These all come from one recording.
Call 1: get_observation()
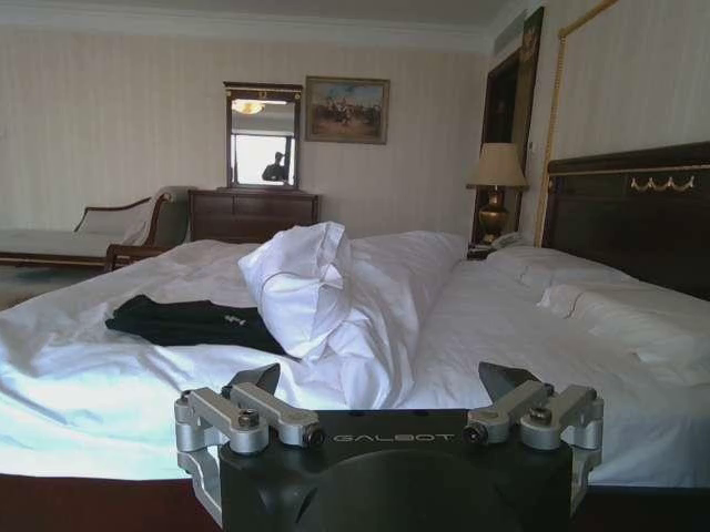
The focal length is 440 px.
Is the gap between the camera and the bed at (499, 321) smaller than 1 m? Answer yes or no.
No.
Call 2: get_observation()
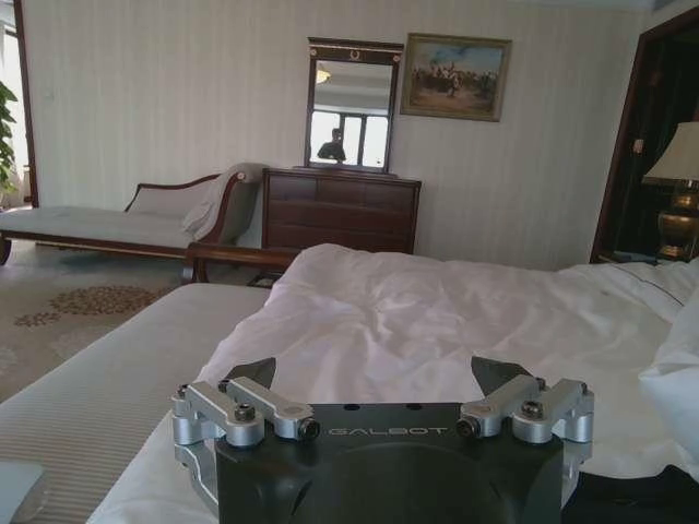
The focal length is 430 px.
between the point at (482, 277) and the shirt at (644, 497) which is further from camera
point at (482, 277)
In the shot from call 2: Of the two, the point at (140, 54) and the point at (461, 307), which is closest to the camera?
point at (461, 307)
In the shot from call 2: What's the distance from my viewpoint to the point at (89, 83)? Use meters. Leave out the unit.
3.50
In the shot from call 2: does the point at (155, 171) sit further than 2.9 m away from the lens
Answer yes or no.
Yes.
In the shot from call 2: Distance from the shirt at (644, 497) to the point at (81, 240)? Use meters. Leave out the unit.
3.43
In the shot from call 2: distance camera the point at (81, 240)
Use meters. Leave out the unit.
3.04
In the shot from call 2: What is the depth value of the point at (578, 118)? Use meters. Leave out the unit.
3.39
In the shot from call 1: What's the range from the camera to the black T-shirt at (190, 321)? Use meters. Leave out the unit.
1.07
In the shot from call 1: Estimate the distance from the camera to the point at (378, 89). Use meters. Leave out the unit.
4.15
